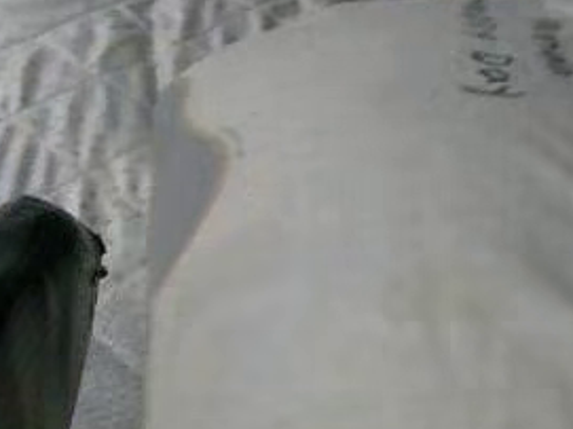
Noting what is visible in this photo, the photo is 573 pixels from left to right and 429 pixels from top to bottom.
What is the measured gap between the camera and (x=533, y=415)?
0.287 meters

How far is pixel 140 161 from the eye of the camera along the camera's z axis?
26.15 inches

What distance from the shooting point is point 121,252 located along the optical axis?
590 mm

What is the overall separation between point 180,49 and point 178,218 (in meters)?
0.364

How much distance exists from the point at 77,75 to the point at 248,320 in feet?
1.489

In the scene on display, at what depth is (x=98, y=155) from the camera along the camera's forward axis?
0.665 meters

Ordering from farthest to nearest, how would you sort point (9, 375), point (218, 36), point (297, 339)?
point (218, 36)
point (297, 339)
point (9, 375)

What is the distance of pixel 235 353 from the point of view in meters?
0.347

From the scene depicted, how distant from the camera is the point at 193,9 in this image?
2.737 feet

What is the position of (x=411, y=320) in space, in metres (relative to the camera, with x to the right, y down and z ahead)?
(0.047, 0.040, 0.323)

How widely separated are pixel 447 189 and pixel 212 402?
0.443ft

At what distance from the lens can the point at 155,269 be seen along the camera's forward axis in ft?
1.488

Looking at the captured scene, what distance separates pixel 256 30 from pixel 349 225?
0.484m

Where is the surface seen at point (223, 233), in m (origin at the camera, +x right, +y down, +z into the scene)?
(-0.029, 0.009, 0.404)

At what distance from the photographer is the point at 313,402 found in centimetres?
31.3

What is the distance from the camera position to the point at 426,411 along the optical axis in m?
0.295

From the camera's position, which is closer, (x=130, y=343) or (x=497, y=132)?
(x=497, y=132)

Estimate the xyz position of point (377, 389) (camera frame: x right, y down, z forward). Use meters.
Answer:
(0.033, 0.063, 0.306)

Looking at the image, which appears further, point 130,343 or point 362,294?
point 130,343

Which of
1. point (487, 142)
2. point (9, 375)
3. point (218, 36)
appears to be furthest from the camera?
point (218, 36)

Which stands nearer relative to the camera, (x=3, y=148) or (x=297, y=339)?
(x=297, y=339)

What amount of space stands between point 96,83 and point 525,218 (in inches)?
18.76

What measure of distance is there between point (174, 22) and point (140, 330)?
0.375m
